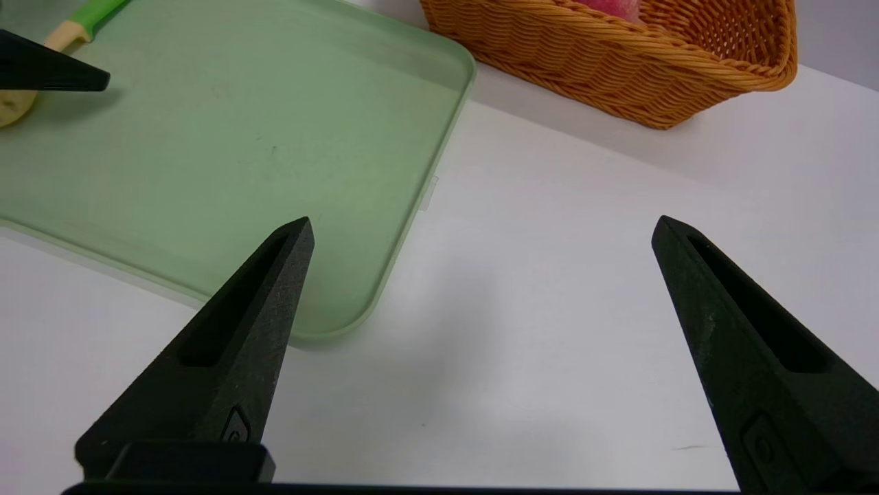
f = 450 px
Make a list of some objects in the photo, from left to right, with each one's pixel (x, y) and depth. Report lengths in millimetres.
- green tray: [218, 125], 305 mm
- brown wicker basket: [685, 58], 283 mm

